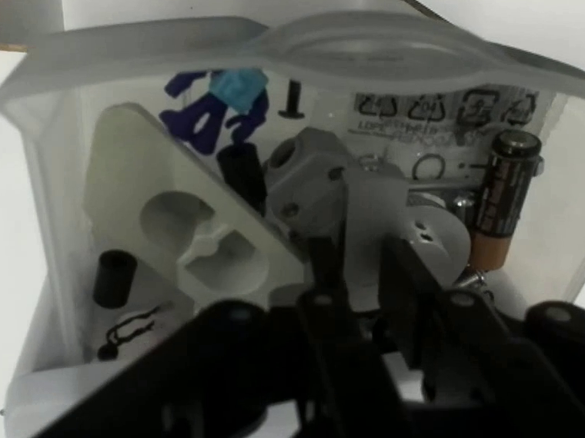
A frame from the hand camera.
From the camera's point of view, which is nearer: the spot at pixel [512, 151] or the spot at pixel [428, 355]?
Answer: spot at pixel [428, 355]
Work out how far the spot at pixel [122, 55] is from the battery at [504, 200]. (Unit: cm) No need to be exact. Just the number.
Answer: 12
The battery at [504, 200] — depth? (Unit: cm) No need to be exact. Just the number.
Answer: 18
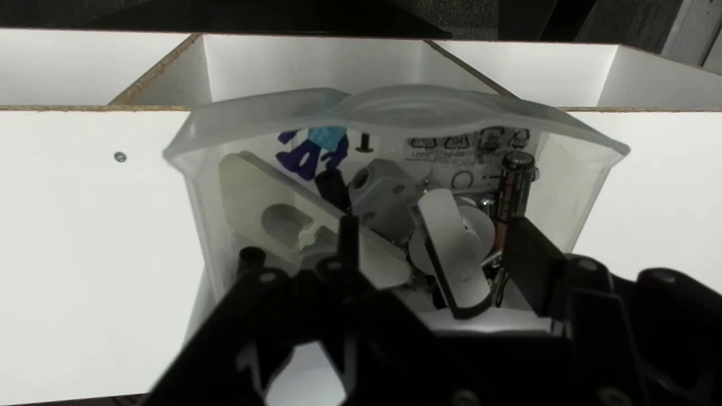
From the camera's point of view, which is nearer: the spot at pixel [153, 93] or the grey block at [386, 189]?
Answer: grey block at [386, 189]
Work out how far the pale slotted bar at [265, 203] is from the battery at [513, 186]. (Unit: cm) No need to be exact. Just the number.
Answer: 11
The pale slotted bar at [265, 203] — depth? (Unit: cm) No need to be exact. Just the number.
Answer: 17
